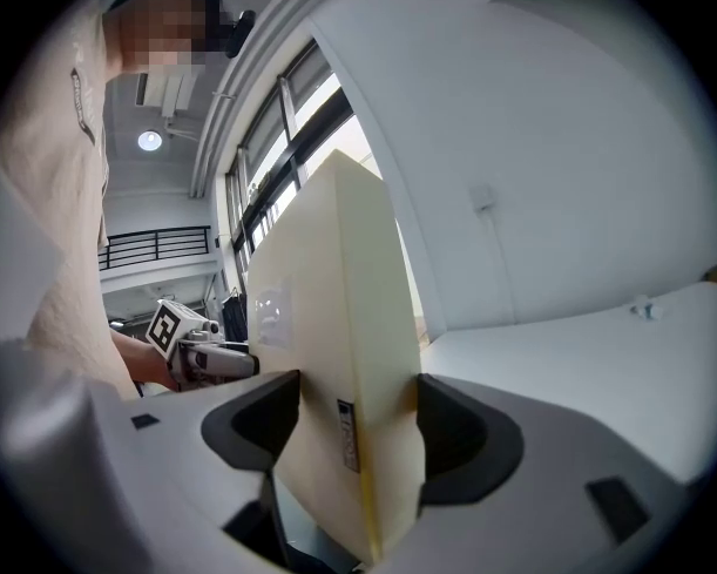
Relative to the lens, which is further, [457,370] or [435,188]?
[435,188]

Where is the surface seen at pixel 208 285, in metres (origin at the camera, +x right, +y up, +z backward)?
(-4.526, 0.030, -4.387)

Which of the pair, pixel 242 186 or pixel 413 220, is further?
pixel 242 186

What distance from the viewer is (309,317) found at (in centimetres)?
10.7

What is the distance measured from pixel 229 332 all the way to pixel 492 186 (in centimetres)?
317.9

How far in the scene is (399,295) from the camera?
107 mm

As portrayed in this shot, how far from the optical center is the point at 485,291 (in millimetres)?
626

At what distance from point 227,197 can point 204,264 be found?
166.7 centimetres

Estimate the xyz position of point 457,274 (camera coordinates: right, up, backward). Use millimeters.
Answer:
(409, 53, -682)

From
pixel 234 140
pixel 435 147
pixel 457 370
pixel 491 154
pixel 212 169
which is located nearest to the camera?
pixel 457 370

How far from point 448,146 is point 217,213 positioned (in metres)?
4.275

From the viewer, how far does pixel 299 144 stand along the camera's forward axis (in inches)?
56.90

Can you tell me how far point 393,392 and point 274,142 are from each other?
129.42 inches

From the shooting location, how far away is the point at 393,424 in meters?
0.088

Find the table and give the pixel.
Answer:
(590, 349)

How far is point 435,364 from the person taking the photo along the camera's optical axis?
1.667ft

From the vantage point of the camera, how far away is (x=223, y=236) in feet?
9.969

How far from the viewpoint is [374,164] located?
1174 millimetres
